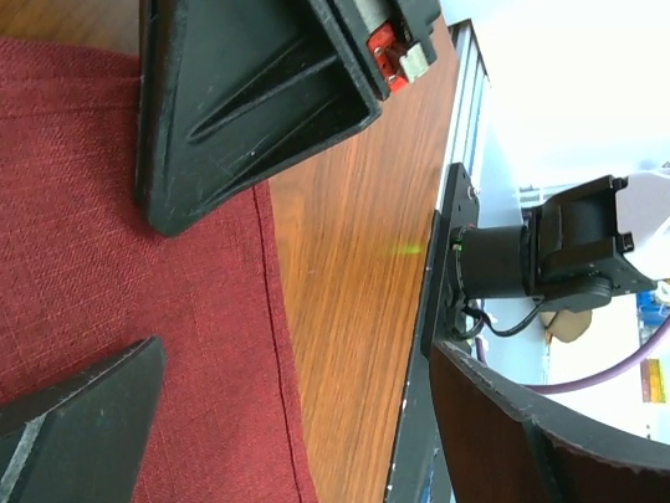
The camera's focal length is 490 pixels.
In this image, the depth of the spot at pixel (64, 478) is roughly 87 mm.
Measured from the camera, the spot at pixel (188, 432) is 176 mm away.
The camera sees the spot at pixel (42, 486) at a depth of 80 mm.
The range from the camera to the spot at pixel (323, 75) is 145 mm.
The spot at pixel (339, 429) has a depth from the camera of 271 mm.
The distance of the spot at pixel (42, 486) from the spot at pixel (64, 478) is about 7 mm.
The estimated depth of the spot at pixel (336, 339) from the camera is 276 mm.
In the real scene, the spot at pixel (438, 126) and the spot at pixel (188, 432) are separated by 371 mm, point to point.
